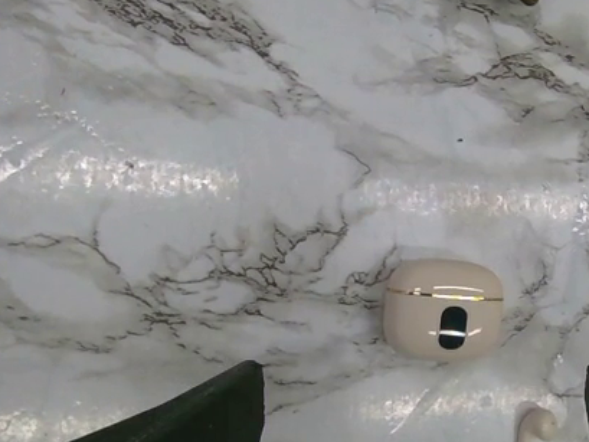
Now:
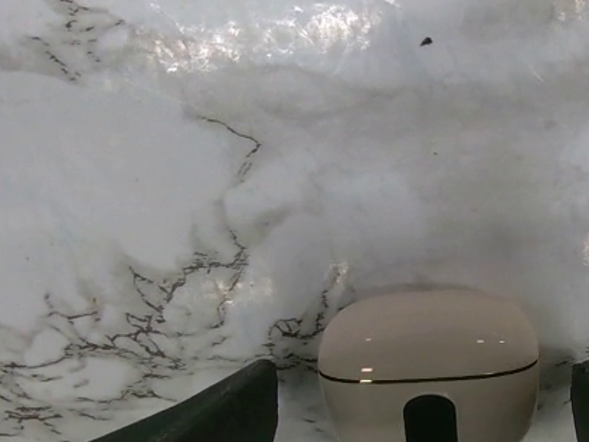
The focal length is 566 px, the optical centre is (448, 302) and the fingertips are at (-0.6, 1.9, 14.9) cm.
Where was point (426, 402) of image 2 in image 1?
[453, 311]
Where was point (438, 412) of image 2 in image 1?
[458, 318]
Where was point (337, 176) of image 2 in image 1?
[406, 195]
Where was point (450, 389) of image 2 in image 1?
[466, 304]
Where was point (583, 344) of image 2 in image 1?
[513, 309]
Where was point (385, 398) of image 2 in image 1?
[432, 306]
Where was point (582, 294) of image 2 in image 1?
[515, 279]
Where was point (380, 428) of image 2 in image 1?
[426, 325]
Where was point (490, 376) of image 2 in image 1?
[487, 300]
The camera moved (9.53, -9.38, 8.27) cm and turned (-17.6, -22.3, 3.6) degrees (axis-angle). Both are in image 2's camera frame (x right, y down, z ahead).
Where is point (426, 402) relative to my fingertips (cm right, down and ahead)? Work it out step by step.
Match in image 1: (453, 311)
Lens distortion: small
With the camera's turn undone = (453, 311) rotated by (17.6, 22.3, -3.6) degrees = (688, 115)
Parallax in y = 115 − 402 = -287 px
Pixels from centre = 115 − 302 = -187 px
Depth = (focal length × move down − pixels from centre × move ahead) / parallax = (566 × (-9.38) − (-187) × 8.27) / (-287) = (-5309.08 − (-1546.49)) / (-287) = -3762.59 / (-287) = 13.1 cm
Right of the camera = (x − centre x) × depth / focal length = (426 − 448) × 13.1 / 566 = -0.5 cm
Down from the camera = (y − centre y) × depth / focal length = (402 − 302) × 13.1 / 566 = 2.3 cm
From the fingertips = (right, down, depth) − fingertips = (-0.5, 2.3, 13.1) − (-0.6, 1.9, 14.9) = (0.1, 0.4, -1.8) cm
Is that point where the fingertips would close? maybe
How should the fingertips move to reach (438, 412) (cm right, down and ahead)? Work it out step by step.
Match in image 1: (458, 318)
Lens distortion: small
With the camera's turn undone = (458, 318) rotated by (17.6, 22.3, -3.6) degrees = (694, 122)
Parallax in y = 122 − 412 = -290 px
Pixels from centre = 122 − 302 = -180 px
Depth = (focal length × move down − pixels from centre × move ahead) / parallax = (566 × (-9.38) − (-180) × 8.27) / (-290) = (-5309.08 − (-1488.6)) / (-290) = -3820.48 / (-290) = 13.2 cm
Right of the camera = (x − centre x) × depth / focal length = (438 − 448) × 13.2 / 566 = -0.2 cm
Down from the camera = (y − centre y) × depth / focal length = (412 − 302) × 13.2 / 566 = 2.6 cm
From the fingertips = (right, down, depth) − fingertips = (-0.2, 2.6, 13.2) − (-0.6, 1.9, 14.9) = (0.4, 0.7, -1.7) cm
Is that point where the fingertips would close? yes
